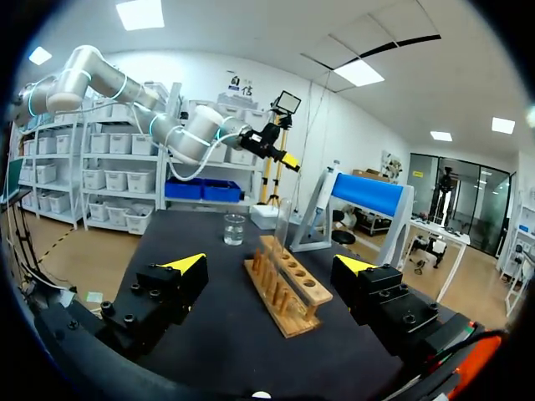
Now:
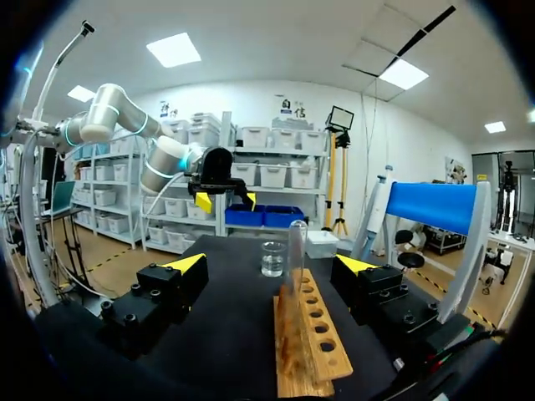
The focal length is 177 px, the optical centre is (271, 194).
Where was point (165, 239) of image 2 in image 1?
[105, 215]
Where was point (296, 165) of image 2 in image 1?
hidden
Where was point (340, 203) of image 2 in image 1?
[275, 180]
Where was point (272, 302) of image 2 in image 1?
[243, 266]
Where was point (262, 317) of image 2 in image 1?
[241, 278]
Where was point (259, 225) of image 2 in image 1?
[198, 198]
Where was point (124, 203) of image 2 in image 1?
[65, 178]
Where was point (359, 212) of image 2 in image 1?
[292, 190]
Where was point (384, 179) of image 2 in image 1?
[332, 170]
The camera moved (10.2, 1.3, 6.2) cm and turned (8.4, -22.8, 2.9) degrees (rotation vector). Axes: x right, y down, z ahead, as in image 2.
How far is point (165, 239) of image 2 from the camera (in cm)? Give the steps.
In image 1: (105, 215)
Lens distortion: too large to triangulate
Depth by eye ≈ 199.2 cm
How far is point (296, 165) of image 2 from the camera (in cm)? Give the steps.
In image 1: hidden, so can't triangulate
Depth by eye ≈ 181.0 cm
